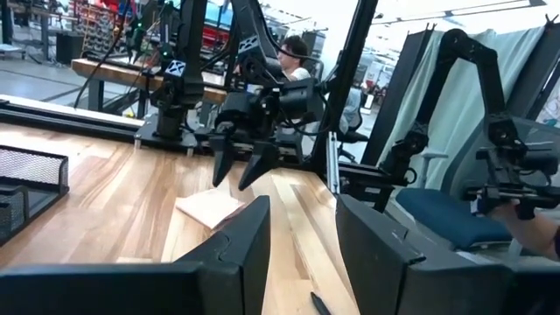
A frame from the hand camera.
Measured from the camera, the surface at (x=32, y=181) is 38.0 cm away.
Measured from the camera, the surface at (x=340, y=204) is 9.8 cm away.
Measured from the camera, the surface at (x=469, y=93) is 241.0 cm away.
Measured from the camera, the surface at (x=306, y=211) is 51.8 cm away.
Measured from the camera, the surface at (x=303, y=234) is 44.5 cm away.
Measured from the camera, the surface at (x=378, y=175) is 76.3 cm away.
